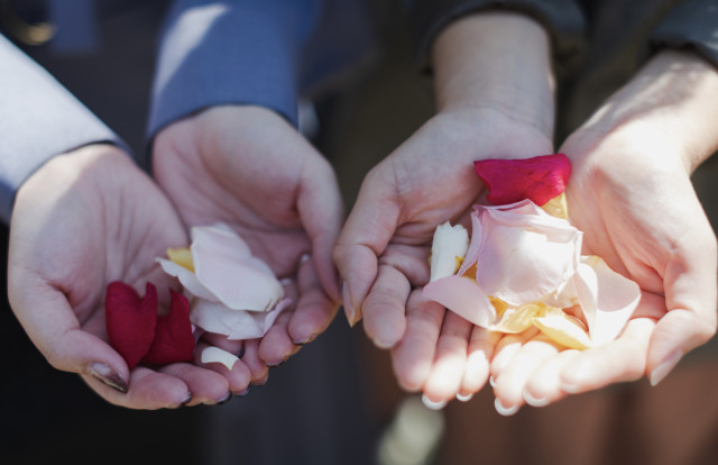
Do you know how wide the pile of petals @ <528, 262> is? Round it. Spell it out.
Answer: nine centimetres
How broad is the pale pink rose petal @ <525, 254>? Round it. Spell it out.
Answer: five centimetres
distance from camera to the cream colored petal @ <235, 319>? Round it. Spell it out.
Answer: forty centimetres
